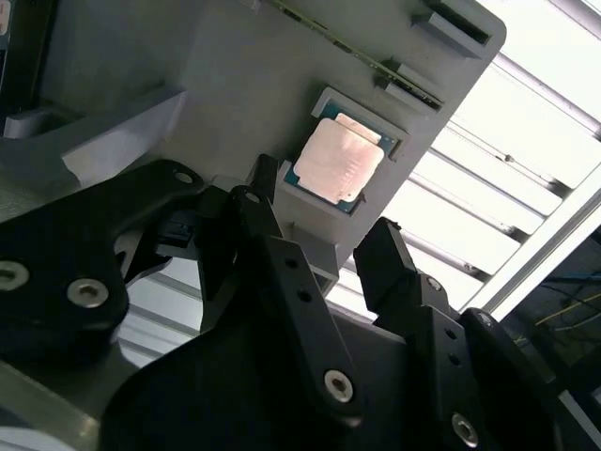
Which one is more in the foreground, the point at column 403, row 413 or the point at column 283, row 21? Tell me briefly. Should be the point at column 403, row 413.
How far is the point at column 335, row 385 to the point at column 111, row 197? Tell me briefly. Around 2.5 inches, point to point.
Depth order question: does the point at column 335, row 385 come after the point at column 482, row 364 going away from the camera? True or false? False.
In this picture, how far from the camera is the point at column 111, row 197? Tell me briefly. Estimated at 3.4 inches.
